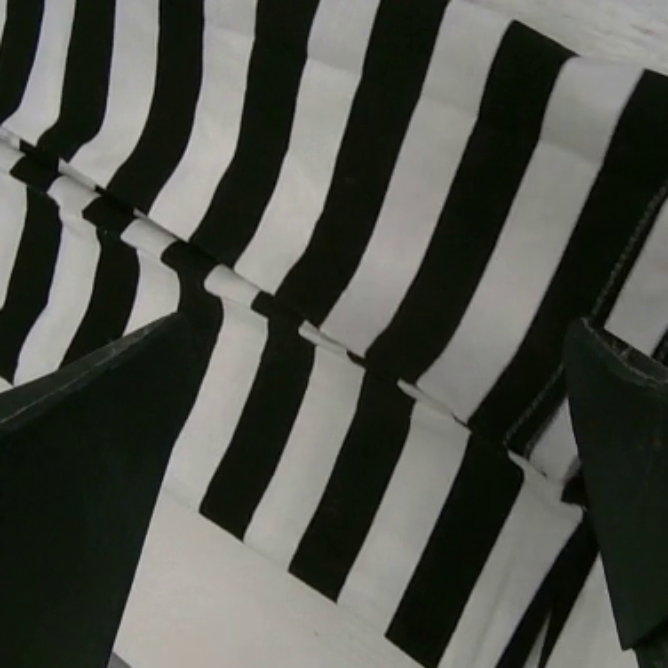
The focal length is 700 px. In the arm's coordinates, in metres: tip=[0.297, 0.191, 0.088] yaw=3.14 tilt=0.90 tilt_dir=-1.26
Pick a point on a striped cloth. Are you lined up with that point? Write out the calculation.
Striped cloth: at (123, 111)
Spot straight below the gripper: (466, 303)
Gap right in the picture ≈ -0.132 m
Gap up in the picture ≈ 0.066 m
Picture right, in the arm's axes = (cos(yaw), sin(yaw)) = (cos(3.14), sin(3.14)) = (-1.000, 0.002)
Picture up, in the arm's axes = (-sin(yaw), cos(yaw)) = (-0.002, -1.000)
Move = gap right × picture right + gap up × picture up = -0.132 × (-1.000, 0.002) + 0.066 × (-0.002, -1.000) = (0.132, -0.066) m
Target = tip + move = (0.297, 0.191) + (0.132, -0.066) = (0.429, 0.125) m
Length of the move = √(0.132² + (-0.066)²) = 0.148 m
Lined up (within 0.02 m)? 0.148 ≥ 0.02, so no
